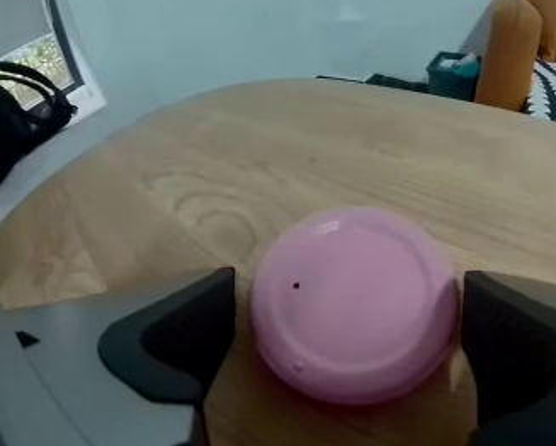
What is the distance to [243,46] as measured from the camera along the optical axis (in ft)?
2.591

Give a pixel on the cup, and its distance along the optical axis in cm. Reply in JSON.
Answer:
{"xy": [356, 283], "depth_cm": 10.0}

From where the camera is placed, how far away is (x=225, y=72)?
80.2cm

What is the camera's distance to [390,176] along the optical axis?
0.150m

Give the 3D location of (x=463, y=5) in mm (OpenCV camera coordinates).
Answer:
(666, -786, 558)

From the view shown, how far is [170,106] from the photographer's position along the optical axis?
0.304 meters

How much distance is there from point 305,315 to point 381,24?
120.8 centimetres

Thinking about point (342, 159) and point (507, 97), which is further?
point (507, 97)

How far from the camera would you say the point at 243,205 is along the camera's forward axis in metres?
0.165

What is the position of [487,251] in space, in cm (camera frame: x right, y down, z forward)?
(10.0, 2.0, 10.3)

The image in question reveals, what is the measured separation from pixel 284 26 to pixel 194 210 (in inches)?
40.36

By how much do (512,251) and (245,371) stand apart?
134mm

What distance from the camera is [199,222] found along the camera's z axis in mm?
165

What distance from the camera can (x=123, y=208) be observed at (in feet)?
0.628

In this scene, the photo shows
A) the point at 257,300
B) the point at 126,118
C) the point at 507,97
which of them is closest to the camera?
the point at 257,300

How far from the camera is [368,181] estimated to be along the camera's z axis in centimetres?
15.2

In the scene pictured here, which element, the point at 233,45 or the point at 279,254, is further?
the point at 233,45
